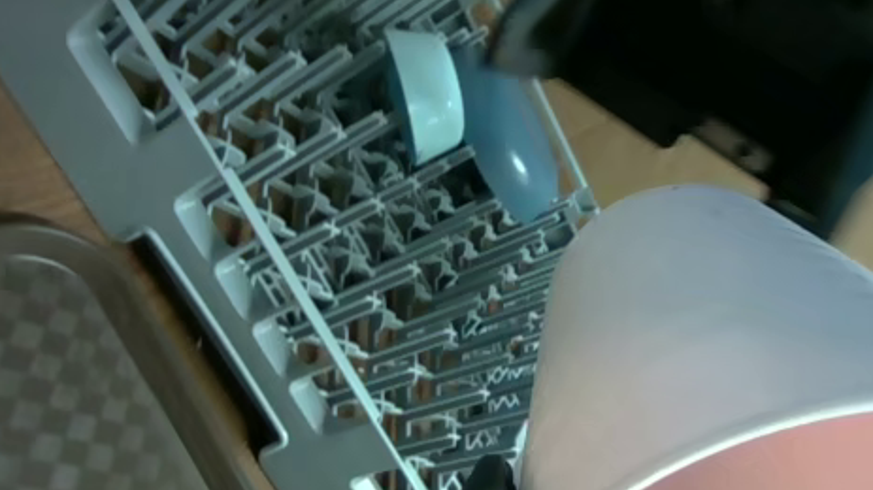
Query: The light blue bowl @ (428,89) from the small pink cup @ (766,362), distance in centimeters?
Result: 47.6cm.
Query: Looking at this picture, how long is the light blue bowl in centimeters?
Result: 10.3cm.
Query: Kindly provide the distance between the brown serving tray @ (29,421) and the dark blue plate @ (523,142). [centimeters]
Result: 43.6cm.
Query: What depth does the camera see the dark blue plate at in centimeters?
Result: 59.9cm.
